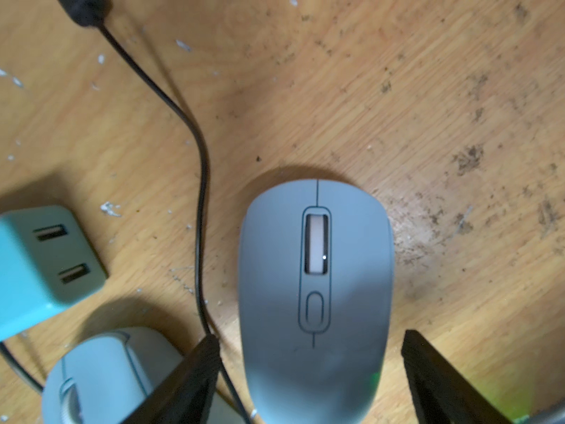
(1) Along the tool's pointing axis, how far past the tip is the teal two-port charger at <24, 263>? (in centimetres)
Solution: 0.9 cm.
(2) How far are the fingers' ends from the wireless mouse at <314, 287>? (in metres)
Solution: 0.029 m.
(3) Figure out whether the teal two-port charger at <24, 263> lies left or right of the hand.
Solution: Left.
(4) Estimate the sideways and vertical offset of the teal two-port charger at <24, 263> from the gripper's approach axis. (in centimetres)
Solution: Left 11.1 cm, then up 3.1 cm.
